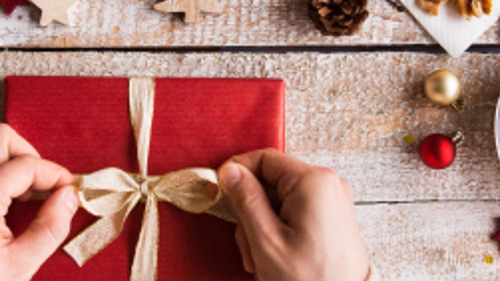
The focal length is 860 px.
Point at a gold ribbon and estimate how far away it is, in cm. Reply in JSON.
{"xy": [142, 188], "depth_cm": 56.8}
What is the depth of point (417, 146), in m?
0.606
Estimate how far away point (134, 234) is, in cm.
58.4
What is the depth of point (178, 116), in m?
0.585
